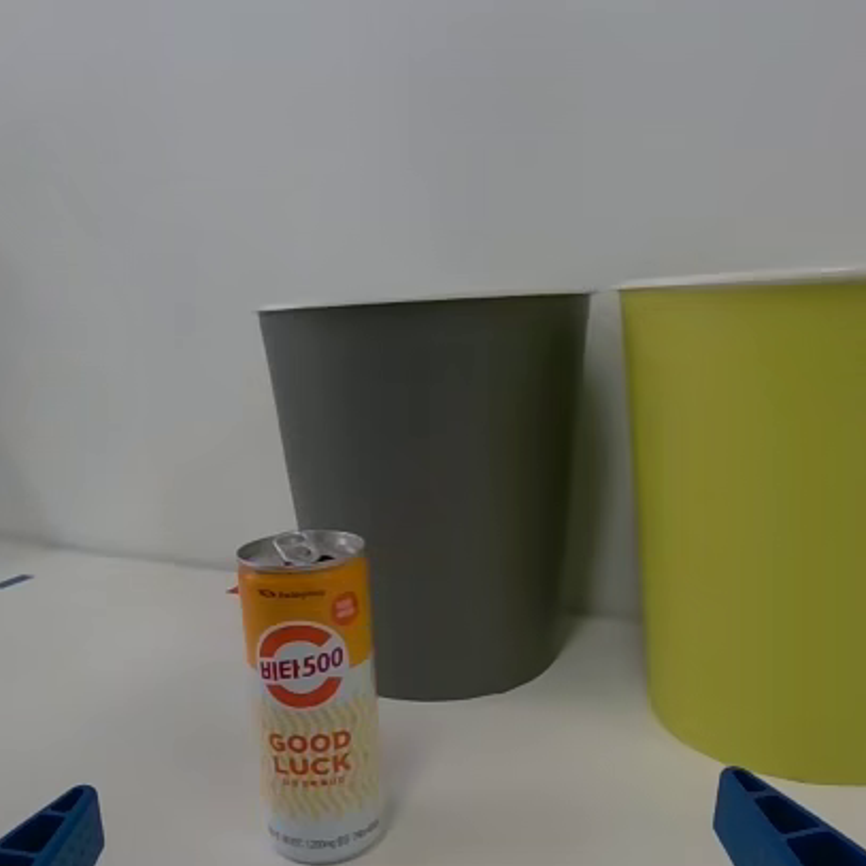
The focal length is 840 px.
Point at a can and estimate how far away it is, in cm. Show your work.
Pixel: (313, 698)
Edge pixels: (297, 533), (333, 863)
Apparent span = √((333 − 297)² + (863 − 533)²) = 332 px
Physical span ≈ 14.0 cm
Distance from the camera = focal length × physical span / apparent span = 840 × 14.0 / 332 = 35.4 cm
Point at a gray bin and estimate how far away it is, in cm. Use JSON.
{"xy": [433, 494], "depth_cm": 45.2}
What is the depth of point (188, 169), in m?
0.673
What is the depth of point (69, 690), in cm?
54.2
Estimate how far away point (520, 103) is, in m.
0.520
